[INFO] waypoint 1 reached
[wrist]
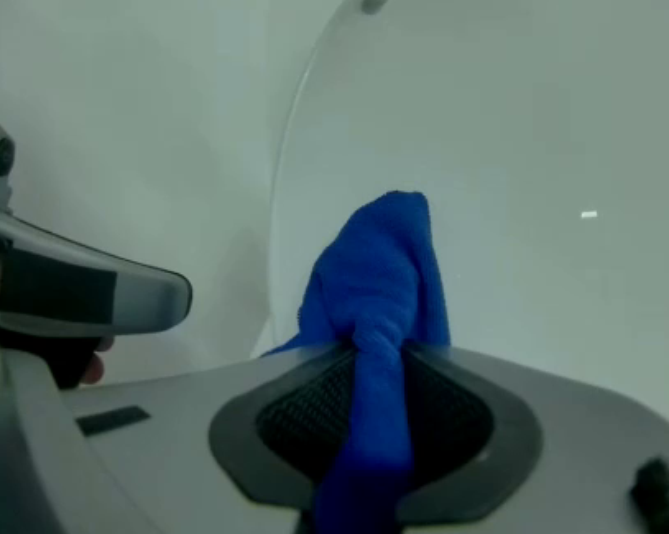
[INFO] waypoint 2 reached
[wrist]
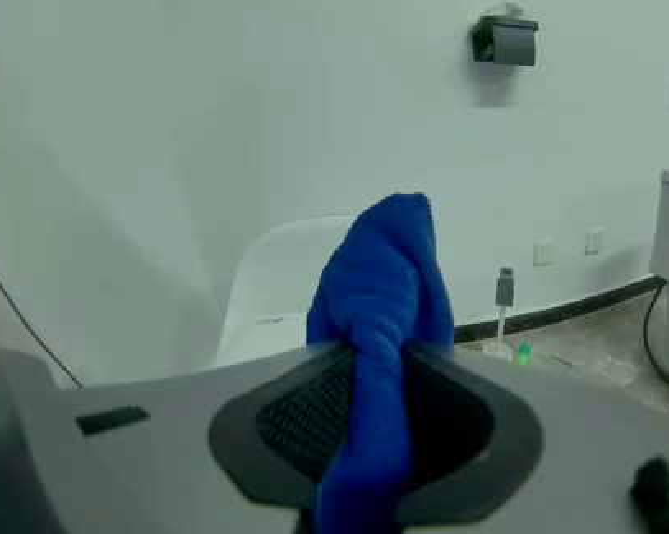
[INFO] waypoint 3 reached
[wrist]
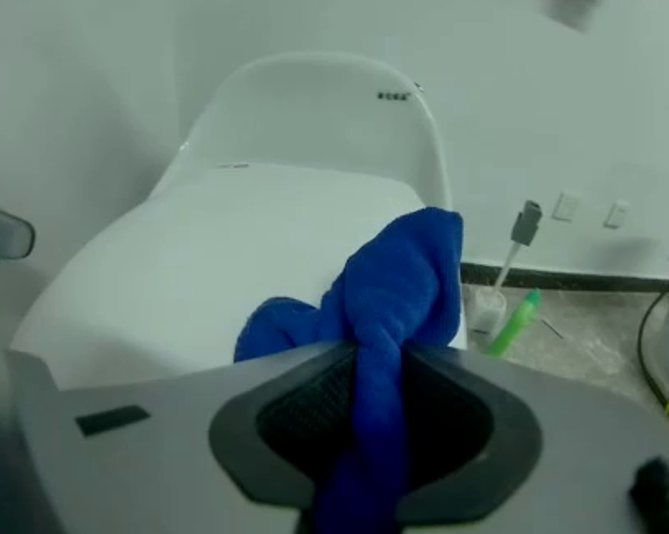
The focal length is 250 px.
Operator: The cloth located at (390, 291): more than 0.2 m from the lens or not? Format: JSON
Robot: {"answer": false}
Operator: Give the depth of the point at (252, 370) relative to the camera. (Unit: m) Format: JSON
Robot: {"answer_m": 0.080}
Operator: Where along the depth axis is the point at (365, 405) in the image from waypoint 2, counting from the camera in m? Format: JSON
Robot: {"answer_m": 0.098}
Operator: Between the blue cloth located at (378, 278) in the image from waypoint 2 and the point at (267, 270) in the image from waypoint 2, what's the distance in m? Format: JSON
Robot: {"answer_m": 0.479}
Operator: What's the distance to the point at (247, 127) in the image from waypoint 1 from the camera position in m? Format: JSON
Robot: {"answer_m": 0.522}
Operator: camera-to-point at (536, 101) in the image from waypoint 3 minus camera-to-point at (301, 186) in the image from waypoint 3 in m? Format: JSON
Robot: {"answer_m": 0.117}
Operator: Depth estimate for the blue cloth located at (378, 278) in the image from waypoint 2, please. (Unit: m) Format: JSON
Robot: {"answer_m": 0.110}
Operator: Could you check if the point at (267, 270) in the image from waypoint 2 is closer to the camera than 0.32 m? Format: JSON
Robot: {"answer": false}
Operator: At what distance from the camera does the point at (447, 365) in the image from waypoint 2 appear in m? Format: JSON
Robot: {"answer_m": 0.079}
